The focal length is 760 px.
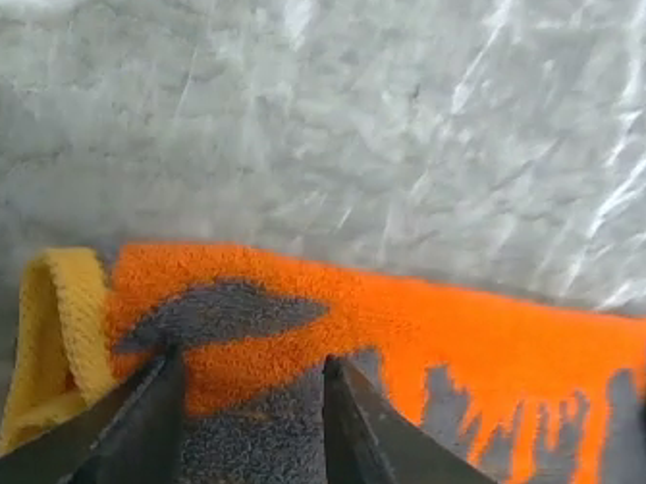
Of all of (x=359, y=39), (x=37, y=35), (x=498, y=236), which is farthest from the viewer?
(x=498, y=236)

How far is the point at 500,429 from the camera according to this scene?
0.21 m

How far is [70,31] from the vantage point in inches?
5.17

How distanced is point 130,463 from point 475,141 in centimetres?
13.4

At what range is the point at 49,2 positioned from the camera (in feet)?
0.42

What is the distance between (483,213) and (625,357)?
82mm

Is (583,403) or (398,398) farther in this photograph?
(583,403)

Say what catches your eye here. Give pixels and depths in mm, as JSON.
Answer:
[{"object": "towel", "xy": [475, 353], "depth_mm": 200}]

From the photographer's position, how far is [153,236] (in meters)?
0.15

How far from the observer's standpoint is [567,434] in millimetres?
233

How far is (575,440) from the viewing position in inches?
9.29

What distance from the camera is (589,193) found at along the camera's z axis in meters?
0.24

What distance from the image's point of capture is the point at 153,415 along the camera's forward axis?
0.12 m

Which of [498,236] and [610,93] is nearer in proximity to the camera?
[498,236]

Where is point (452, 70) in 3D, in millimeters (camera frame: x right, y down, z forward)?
(32, -43, 192)

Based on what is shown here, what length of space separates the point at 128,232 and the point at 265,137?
0.04 m

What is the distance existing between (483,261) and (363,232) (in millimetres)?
46

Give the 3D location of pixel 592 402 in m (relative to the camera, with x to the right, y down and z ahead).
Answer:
(0.084, 0.050, 0.239)
